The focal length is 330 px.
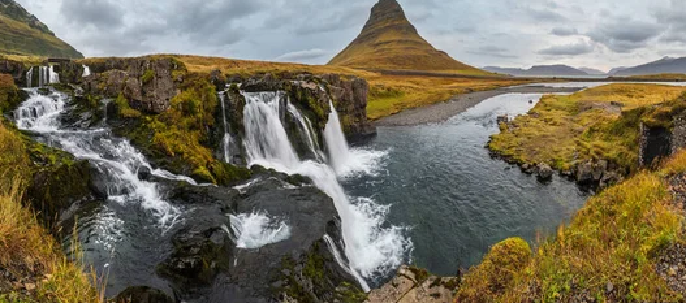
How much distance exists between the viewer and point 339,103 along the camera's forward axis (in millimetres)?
50811

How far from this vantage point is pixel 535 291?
281 inches

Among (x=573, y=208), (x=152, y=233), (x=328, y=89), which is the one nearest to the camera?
(x=152, y=233)

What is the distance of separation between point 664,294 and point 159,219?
1715cm

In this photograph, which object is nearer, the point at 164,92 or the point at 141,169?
the point at 141,169

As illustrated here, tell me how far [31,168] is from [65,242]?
3.89m

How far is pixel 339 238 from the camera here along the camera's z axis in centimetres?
1661

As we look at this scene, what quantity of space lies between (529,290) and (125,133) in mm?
24152

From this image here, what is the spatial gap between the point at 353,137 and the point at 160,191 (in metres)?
35.8

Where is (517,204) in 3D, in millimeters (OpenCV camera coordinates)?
(12981, 3958, 24967)

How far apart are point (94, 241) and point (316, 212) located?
9.51 m

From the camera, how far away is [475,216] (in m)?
23.3

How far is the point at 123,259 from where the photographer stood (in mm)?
12506

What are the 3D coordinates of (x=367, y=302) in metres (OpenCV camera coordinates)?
(0.76, 4.62, 10.24)

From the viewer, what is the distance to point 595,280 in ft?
23.1

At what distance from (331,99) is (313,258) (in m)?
33.3

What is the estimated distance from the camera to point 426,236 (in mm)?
20822

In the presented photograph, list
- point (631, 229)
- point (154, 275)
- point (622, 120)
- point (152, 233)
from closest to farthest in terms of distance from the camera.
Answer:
point (631, 229)
point (154, 275)
point (152, 233)
point (622, 120)

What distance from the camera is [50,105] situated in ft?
82.7

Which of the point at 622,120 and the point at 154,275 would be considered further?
the point at 622,120

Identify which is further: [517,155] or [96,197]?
[517,155]

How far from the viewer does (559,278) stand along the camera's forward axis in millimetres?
7205

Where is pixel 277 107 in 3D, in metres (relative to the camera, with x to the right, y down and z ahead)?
(-6.49, -4.43, 33.00)
